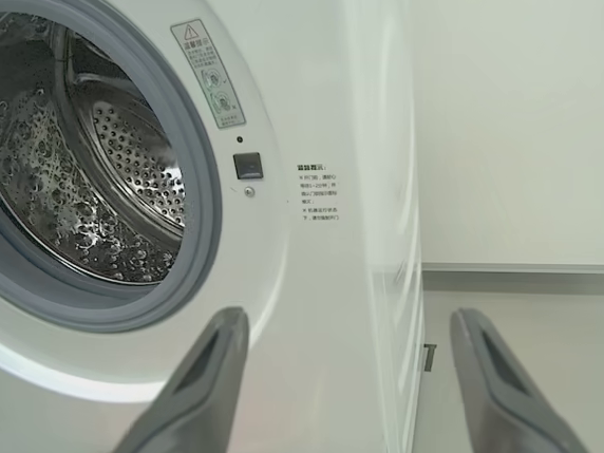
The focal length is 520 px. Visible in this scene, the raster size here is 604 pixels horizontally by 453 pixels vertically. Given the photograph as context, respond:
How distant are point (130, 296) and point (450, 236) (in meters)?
0.681

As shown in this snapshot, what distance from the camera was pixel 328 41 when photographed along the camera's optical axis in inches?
14.82

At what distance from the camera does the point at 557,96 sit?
88.4cm

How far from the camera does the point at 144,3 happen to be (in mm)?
415

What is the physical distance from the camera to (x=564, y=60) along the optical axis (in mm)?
860

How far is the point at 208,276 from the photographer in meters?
0.494

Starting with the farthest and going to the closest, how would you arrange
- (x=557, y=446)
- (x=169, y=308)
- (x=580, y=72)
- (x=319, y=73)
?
(x=580, y=72), (x=169, y=308), (x=319, y=73), (x=557, y=446)

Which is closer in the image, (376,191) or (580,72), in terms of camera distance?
(376,191)

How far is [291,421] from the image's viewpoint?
0.508 metres

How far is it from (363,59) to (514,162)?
63.1cm

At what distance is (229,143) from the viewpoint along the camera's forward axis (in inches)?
17.43

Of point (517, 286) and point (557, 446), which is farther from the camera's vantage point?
point (517, 286)

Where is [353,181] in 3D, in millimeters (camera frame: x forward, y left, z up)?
(407, -39, 34)

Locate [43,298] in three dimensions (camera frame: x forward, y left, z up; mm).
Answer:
(549, 272, -76)

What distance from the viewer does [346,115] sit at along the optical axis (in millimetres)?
392

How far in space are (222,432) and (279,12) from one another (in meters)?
0.338

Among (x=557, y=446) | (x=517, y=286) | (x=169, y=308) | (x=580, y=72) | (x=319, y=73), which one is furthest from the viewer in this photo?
(x=517, y=286)

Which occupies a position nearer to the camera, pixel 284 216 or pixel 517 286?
pixel 284 216

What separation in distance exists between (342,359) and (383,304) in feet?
0.218

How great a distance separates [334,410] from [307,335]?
89mm

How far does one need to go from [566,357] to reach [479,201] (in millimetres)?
330

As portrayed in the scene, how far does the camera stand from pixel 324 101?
39.3 cm

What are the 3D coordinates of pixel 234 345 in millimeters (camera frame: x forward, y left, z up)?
(102, 14, -24)
